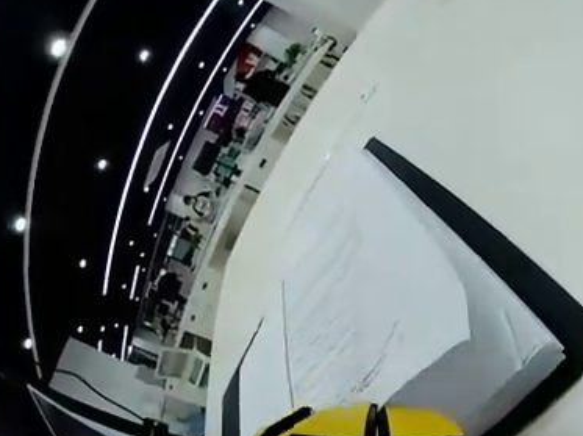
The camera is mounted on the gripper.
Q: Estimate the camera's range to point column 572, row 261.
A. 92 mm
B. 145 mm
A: A
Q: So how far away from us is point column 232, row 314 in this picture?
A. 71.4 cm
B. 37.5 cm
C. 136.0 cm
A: A
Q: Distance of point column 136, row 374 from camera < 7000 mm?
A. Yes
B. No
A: A
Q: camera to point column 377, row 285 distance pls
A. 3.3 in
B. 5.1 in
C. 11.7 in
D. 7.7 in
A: D
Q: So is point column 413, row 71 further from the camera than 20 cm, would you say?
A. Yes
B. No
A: A
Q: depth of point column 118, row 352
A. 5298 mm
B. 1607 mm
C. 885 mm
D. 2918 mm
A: A
